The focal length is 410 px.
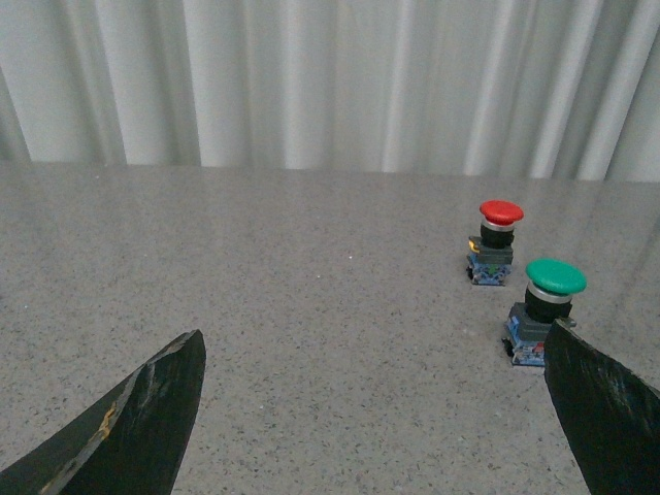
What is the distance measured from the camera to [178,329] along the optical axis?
1.098 feet

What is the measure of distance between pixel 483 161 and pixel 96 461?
71.4cm

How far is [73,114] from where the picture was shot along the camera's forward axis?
2.287 ft

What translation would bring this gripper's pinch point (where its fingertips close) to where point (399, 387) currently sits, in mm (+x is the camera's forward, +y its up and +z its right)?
(182, -74, 38)

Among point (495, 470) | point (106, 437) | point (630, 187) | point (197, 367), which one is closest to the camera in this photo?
point (106, 437)

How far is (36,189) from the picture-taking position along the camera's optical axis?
61.0 cm

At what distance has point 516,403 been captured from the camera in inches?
10.71

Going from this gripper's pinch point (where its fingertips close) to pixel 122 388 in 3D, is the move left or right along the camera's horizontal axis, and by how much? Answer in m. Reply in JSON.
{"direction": "left", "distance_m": 0.048}

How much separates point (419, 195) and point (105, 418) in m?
0.58

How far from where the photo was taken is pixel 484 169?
694 millimetres

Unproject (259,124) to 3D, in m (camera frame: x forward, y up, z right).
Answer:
(0.699, 0.220, -0.119)

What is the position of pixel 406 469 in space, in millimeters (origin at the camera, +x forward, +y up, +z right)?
(230, -122, 43)

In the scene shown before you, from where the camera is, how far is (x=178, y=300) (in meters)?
0.37

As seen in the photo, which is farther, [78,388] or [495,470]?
[78,388]

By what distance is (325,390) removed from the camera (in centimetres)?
28.0

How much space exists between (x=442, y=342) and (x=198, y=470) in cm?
19.6

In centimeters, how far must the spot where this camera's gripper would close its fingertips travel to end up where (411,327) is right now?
24.9

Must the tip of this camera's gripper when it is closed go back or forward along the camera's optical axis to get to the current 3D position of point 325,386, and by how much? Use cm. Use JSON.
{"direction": "forward", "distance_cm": 18.1}

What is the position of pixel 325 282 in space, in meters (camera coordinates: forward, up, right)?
(0.401, -0.028, -0.004)

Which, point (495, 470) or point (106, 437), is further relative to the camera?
point (495, 470)

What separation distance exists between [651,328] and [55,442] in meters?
0.43

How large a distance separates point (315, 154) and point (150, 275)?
38.2 centimetres

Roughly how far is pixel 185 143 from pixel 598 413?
29.23 inches

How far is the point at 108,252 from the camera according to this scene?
446 mm

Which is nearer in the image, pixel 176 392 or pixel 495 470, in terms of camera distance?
pixel 176 392

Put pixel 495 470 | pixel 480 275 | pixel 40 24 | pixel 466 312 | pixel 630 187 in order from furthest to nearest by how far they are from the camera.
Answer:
pixel 630 187
pixel 40 24
pixel 480 275
pixel 466 312
pixel 495 470

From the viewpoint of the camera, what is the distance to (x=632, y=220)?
1.800ft
